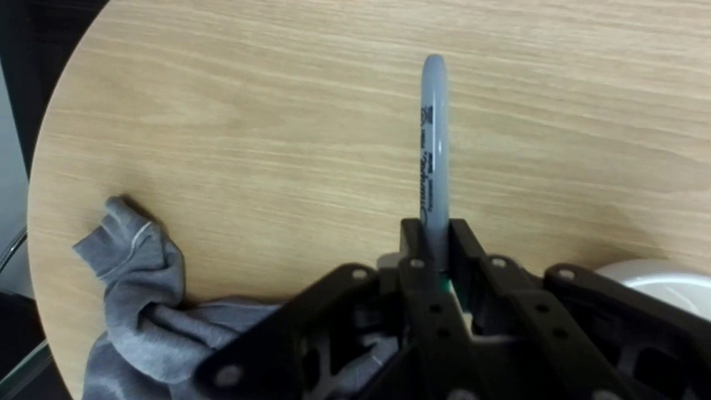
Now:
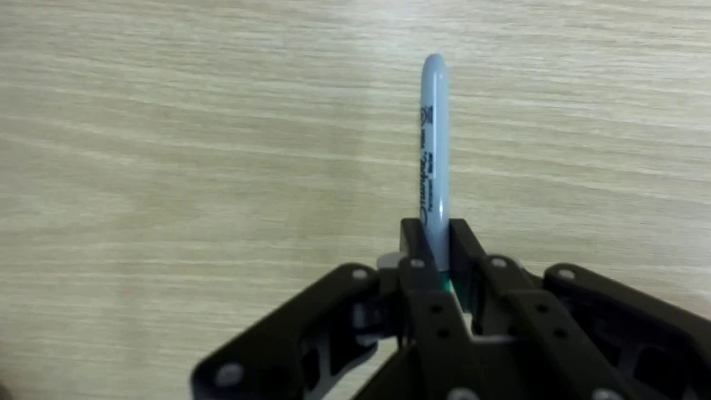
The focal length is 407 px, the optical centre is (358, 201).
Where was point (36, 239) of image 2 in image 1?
[181, 130]
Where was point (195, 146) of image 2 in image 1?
[281, 77]
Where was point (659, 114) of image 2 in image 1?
[600, 73]
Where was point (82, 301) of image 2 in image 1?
[208, 172]
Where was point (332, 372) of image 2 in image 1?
on the gripper
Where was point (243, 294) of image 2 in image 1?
[306, 177]
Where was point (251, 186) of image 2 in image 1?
[315, 106]
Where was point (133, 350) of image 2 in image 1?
[238, 206]
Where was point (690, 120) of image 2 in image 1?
[623, 80]
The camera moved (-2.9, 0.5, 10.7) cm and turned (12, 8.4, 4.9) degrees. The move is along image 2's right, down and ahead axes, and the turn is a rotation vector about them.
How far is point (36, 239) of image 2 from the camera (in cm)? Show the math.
In image 1: (181, 130)
Lens distortion: small
With the camera's turn undone = (181, 130) rotated by (-12, -8.4, -4.9) degrees = (105, 233)
Shift in x = 105 − 36 = 69 px
Pixels from centre = 105 − 358 = -253 px
Depth = (focal length × move right − pixels from centre × move ahead) ÷ shift = (407 × (-2.9) − (-253) × 10.7) ÷ 69 = (-1180.3 − (-2707.1)) ÷ 69 = 1526.8 ÷ 69 = 22.1 cm
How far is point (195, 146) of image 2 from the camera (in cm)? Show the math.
In image 1: (281, 77)
Lens distortion: small
With the camera's turn undone = (281, 77) rotated by (-12, -8.4, -4.9) degrees = (214, 172)
Shift in y = 172 − 146 = 26 px
Pixels from centre = 172 − 201 = -29 px
Depth = (focal length × move down − pixels from centre × move ahead) ÷ shift = (407 × 0.5 − (-29) × 10.7) ÷ 26 = (203.5 − (-310.3)) ÷ 26 = 513.8 ÷ 26 = 19.8 cm
